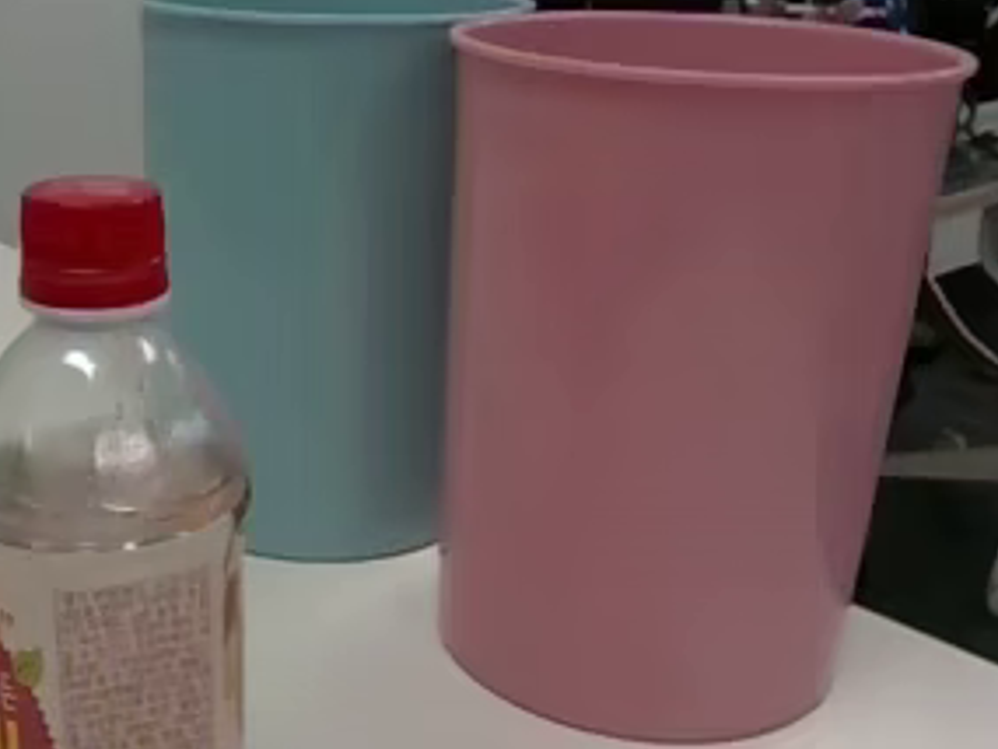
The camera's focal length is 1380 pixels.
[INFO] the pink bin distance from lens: 402 mm
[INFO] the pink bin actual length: 264 mm
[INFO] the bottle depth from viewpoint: 286 mm
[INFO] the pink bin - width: 143 mm
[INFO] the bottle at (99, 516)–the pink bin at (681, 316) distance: 198 mm
